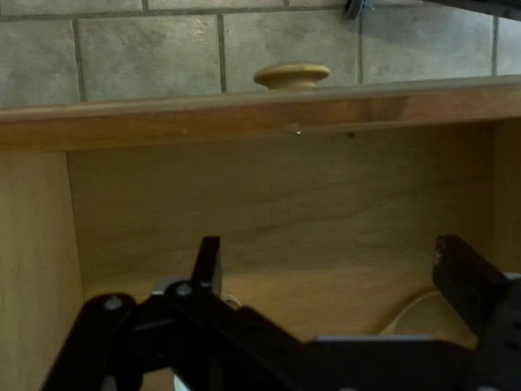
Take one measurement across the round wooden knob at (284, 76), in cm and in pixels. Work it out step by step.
Real span ≈ 4.2 cm
Edges: (254, 77), (327, 75)
Apparent span = √((327 − 254)² + (77 − 75)²) = 73 px
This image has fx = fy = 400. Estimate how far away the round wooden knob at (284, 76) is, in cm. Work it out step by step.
Depth = focal length × real span / apparent span = 400 × 4.2 / 73 = 23.0 cm
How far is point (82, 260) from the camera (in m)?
0.30
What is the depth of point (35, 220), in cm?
24.1
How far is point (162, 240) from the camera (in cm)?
30.1
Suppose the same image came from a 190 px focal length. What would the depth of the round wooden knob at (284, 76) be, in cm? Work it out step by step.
Depth = focal length × real span / apparent span = 190 × 4.2 / 73 = 10.9 cm
